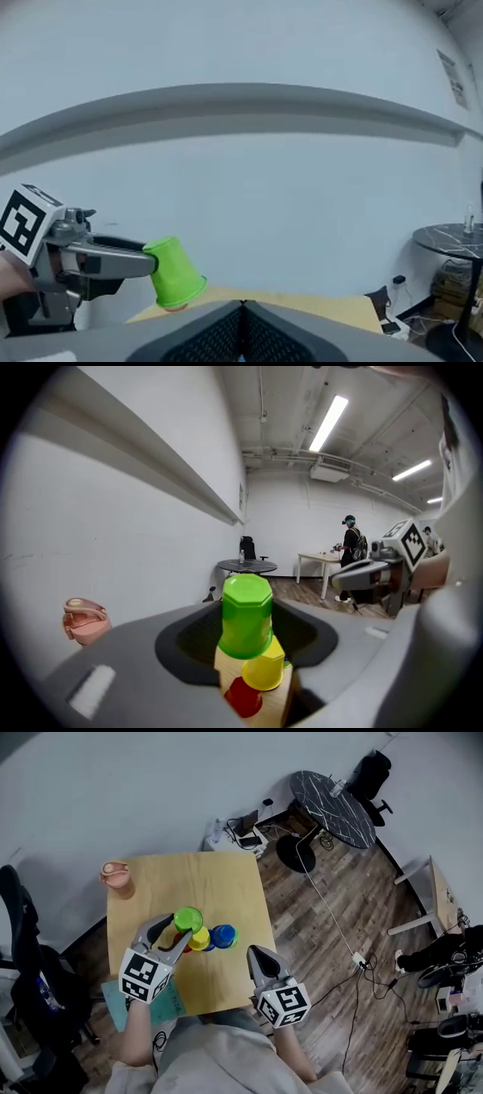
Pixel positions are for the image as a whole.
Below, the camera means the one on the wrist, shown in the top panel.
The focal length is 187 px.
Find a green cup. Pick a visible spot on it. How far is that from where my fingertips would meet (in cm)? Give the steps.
Where the fingertips would meet: pixel (235, 298), depth ≈ 10.7 cm
Green cup: pixel (172, 272), depth ≈ 21.0 cm
Forward = object depth - fingertip depth = 21.0 - 10.7 = 10.3 cm
Right of the fingertips ≈ -8.1 cm
Down from the fingertips ≈ 2.2 cm
Straight-line distance = sqrt(forward^2 + right^2 + down^2) = sqrt(10.3^2 + (-8.1)^2 + 2.2^2) = 13.3 cm
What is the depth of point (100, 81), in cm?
54.5
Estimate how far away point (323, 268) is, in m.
0.90
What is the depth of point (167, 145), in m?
0.76
